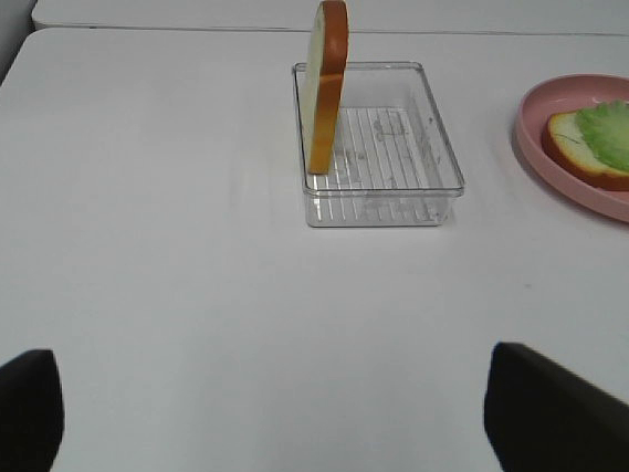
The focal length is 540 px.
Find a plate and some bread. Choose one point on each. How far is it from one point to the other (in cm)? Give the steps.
Plate: pixel (568, 93), depth ≈ 59.0 cm
Bread: pixel (564, 144), depth ≈ 52.2 cm
Difference across the image ≈ 7.8 cm
Depth difference = 59.0 − 52.2 = 6.8 cm
Distance = √(difference across the image² + depth difference²) = √(7.8² + 6.8²) = 10.3 cm
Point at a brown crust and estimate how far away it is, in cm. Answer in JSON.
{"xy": [335, 50], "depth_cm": 43.9}
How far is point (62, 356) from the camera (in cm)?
39.4
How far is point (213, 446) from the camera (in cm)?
35.3
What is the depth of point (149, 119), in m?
0.57
